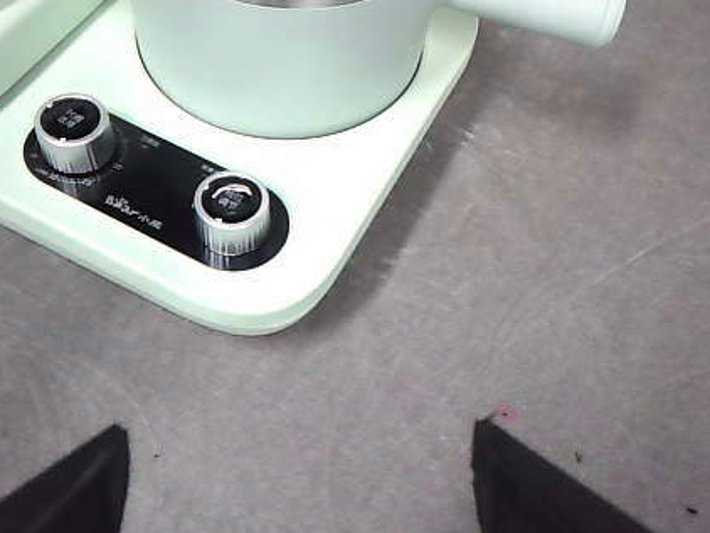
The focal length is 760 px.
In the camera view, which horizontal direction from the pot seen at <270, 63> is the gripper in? right
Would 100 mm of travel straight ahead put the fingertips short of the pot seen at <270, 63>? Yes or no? yes
